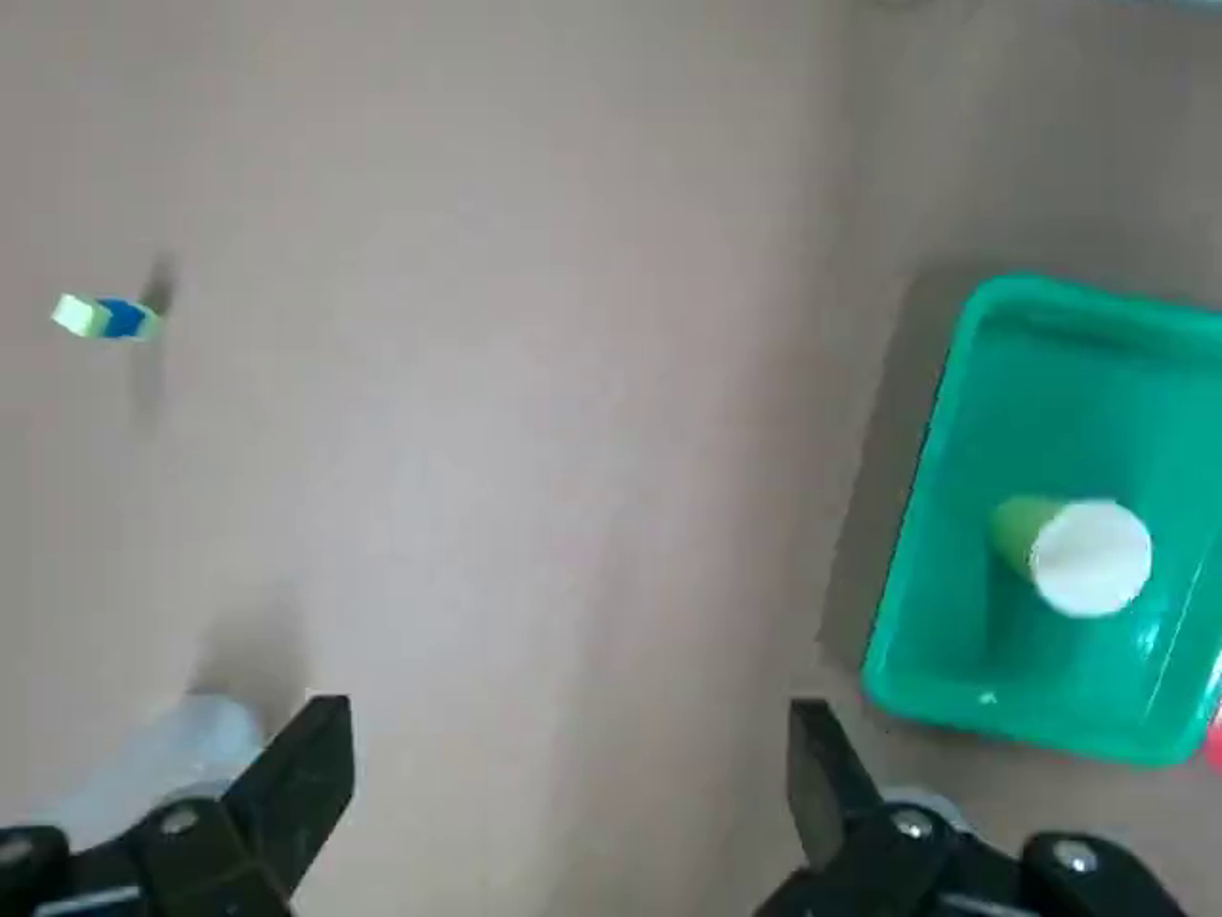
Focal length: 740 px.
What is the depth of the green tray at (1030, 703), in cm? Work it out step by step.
Actual span ≈ 33.7 cm
Edge pixels: (1027, 744), (1121, 295)
Apparent span = √((1121 − 1027)² + (744 − 295)²) = 459 px
Distance from the camera = focal length × actual span / apparent span = 740 × 33.7 / 459 = 54.3 cm
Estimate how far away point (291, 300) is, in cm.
56.3
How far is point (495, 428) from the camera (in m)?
0.571
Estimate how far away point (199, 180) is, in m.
0.552
